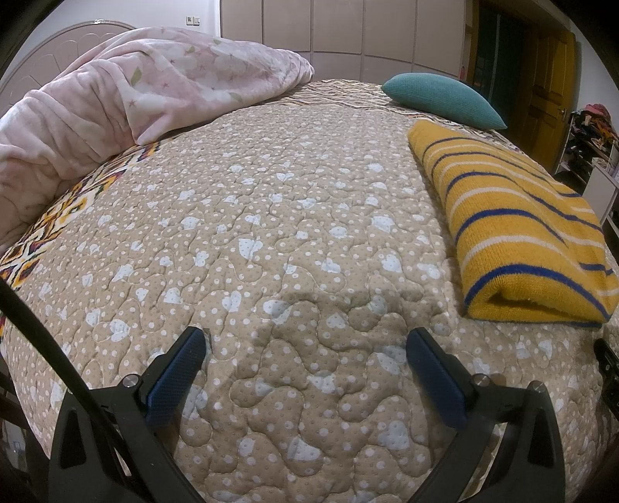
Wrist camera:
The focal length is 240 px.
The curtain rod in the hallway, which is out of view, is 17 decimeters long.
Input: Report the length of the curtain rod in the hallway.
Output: 17 decimeters
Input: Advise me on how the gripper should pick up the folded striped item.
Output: Pinch the folded fabric firmly through all its layers and lift slowly so it doesn't unfold.
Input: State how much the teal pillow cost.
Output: Can't tell from the photo.
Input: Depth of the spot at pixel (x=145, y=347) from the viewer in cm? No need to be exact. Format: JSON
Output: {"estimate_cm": 11}
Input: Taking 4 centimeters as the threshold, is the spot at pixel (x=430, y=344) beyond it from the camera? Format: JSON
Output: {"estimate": true}
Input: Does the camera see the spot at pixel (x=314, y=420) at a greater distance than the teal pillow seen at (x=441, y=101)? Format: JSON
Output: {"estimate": false}
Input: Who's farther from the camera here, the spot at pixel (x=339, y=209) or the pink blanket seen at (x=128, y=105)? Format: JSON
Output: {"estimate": "pink blanket seen at (x=128, y=105)"}
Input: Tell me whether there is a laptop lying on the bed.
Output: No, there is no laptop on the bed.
